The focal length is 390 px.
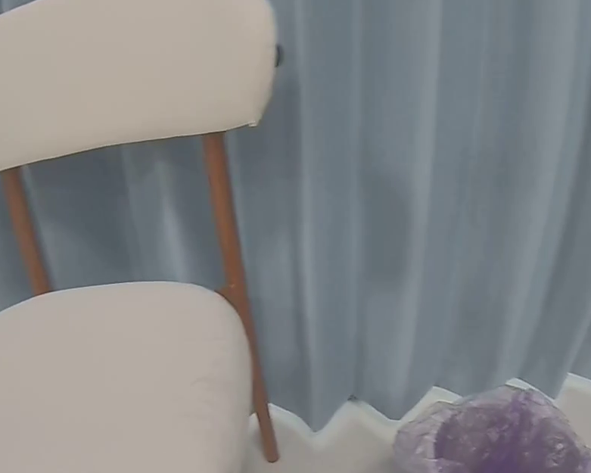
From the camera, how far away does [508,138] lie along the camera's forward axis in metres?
0.60

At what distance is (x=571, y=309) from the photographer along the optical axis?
2.242ft

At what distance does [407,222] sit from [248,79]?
34.0cm

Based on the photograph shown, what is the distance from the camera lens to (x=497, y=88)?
59.4 centimetres

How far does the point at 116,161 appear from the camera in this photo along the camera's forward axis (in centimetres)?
56.9

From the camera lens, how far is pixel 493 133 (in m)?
0.62

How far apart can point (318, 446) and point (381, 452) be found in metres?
0.13

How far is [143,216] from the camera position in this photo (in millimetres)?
591

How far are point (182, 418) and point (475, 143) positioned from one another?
0.61m

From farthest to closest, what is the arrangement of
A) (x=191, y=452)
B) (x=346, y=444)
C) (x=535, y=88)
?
1. (x=346, y=444)
2. (x=535, y=88)
3. (x=191, y=452)

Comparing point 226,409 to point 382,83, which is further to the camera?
point 382,83

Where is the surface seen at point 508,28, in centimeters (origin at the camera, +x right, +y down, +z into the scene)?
(32.2, -34.8, 55.4)

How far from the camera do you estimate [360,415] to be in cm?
77.7

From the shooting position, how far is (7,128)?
37.9 cm

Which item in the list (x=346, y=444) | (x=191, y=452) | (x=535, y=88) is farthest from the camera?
(x=346, y=444)

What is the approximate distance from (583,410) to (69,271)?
1.11 metres

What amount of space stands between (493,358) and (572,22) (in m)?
0.60

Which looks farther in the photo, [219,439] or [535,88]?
[535,88]

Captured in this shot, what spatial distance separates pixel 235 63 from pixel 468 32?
39.6 cm

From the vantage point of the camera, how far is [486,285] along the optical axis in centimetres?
67.2

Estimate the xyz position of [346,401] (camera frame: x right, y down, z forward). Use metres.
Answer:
(0.106, 0.349, 0.777)

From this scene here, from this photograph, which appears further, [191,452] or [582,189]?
[582,189]

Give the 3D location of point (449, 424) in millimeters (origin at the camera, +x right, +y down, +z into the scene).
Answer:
(210, 251, 464)
